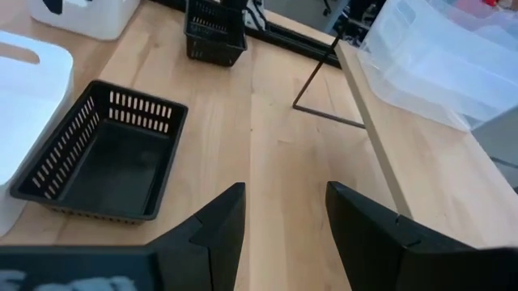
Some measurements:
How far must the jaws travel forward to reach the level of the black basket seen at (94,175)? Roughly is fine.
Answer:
I'd say 0.16 meters.
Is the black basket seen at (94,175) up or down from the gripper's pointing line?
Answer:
It's down.
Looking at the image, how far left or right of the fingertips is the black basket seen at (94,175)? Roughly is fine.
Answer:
Approximately 0.19 meters left.
